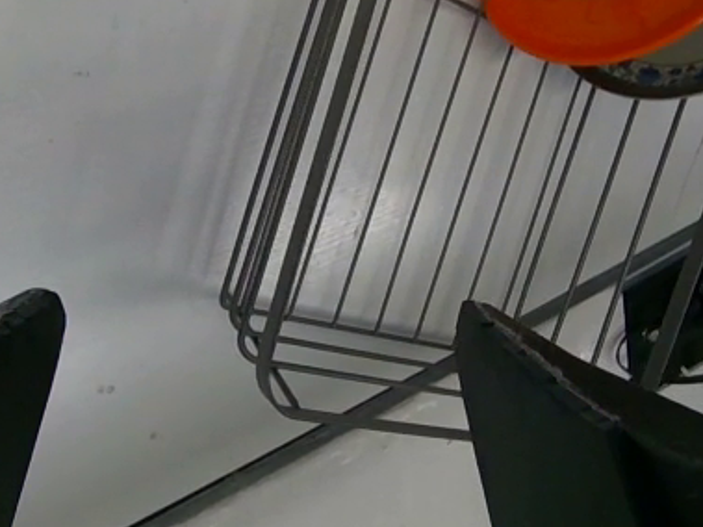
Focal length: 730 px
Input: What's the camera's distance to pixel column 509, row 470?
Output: 12 cm
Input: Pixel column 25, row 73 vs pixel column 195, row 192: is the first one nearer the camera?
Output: Yep
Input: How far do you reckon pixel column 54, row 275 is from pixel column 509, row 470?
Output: 28 cm
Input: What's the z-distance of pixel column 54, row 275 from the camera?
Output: 34 cm
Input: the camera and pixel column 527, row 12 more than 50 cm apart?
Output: Nope
